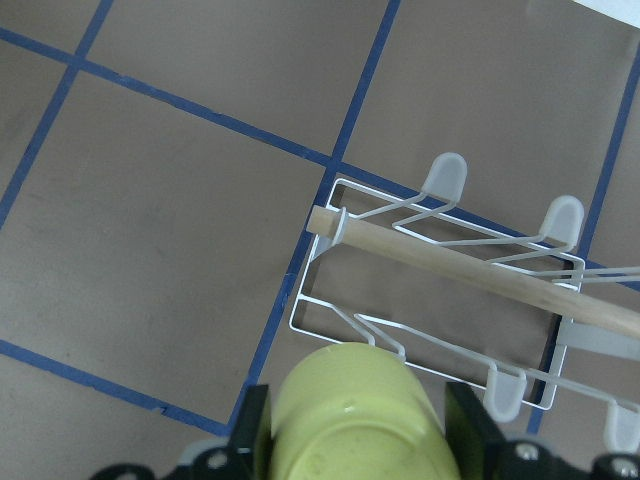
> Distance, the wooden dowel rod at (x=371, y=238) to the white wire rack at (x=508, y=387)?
4.2 inches
